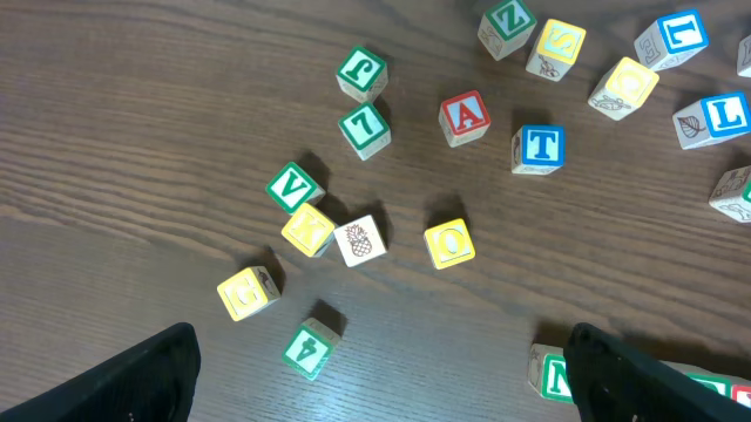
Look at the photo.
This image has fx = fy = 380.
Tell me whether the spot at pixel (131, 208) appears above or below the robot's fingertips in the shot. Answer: The spot at pixel (131, 208) appears above the robot's fingertips in the shot.
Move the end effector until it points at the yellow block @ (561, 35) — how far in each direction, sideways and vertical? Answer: Just 139 millimetres right and 66 millimetres up.
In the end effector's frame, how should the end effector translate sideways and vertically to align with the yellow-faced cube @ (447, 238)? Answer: You'd move 50 millimetres right and 66 millimetres down.
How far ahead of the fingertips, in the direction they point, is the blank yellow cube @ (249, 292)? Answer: That'd be 155 millimetres.
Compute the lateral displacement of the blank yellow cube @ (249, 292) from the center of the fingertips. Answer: Something like 95 millimetres left.
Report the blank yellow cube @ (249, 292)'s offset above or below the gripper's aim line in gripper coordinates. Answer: Go 105 millimetres down.
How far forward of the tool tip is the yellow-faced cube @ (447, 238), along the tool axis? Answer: Looks like 168 millimetres.
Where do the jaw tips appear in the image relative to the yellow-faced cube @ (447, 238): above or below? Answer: In the image, the jaw tips are below the yellow-faced cube @ (447, 238).
